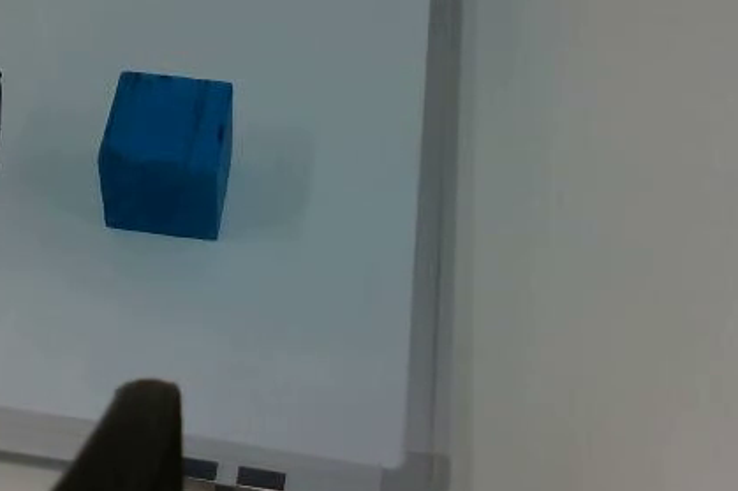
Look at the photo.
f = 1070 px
the blue cube width across = 5.3 cm
depth of the blue cube = 43.7 cm
